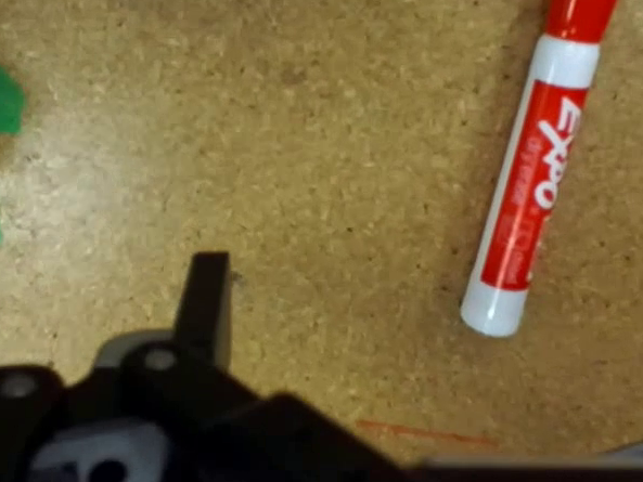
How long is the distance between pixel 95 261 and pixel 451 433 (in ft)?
0.460

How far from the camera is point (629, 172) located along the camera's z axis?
245 millimetres

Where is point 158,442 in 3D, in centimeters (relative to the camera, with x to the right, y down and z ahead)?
(-2.2, 2.7, 11.0)

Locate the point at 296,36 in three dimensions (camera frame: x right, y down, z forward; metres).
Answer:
(-0.007, -0.058, 0.221)

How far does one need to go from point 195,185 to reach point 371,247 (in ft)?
0.193

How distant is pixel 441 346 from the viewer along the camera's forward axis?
0.901 feet

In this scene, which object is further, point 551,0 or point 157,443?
point 551,0

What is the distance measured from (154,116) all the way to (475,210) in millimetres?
102

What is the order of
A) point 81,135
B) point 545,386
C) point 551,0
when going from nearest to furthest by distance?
point 551,0 → point 81,135 → point 545,386

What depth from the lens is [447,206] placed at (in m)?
0.248

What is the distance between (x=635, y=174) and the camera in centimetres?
24.6

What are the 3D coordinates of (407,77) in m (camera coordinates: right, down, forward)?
(0.025, -0.047, 0.228)

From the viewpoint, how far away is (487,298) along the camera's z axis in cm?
24.6

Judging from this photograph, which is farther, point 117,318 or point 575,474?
point 117,318

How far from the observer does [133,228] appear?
0.248 meters

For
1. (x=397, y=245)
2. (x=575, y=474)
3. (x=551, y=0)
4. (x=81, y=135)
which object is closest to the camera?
(x=575, y=474)

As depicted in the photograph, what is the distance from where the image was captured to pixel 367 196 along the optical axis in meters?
0.246

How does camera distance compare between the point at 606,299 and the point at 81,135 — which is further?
the point at 606,299

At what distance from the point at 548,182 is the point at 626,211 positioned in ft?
0.136

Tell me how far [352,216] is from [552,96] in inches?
2.76

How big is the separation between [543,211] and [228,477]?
0.161 metres

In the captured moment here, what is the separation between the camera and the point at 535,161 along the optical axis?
0.224m

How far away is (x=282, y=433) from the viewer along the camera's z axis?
93 mm
